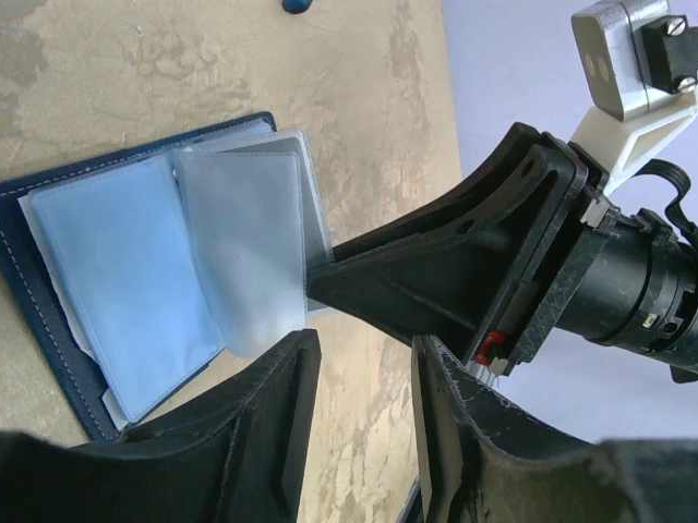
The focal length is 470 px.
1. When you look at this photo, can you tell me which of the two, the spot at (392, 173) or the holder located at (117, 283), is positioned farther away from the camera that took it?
The spot at (392, 173)
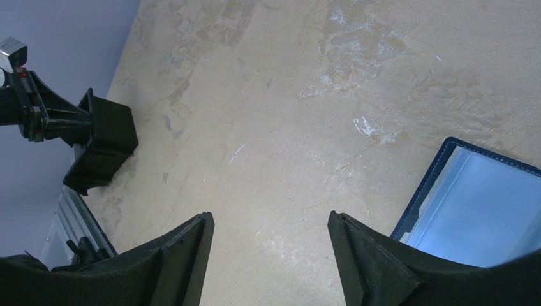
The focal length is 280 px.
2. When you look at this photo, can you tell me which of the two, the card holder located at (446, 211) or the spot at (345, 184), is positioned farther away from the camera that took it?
The spot at (345, 184)
